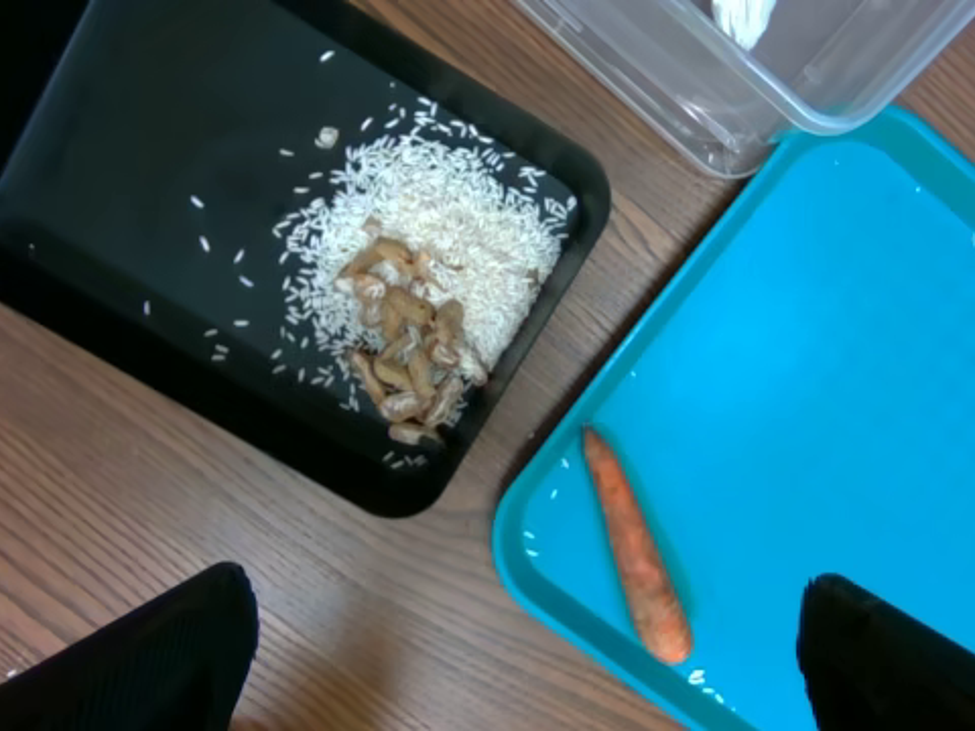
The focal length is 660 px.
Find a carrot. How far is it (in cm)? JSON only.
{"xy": [646, 585], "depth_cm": 32.0}
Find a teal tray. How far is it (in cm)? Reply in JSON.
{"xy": [882, 405], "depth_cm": 33.7}
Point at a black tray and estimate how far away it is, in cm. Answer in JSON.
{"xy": [51, 171], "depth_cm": 31.3}
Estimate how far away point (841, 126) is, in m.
0.220
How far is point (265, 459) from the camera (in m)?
0.335
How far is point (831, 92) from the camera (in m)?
0.274
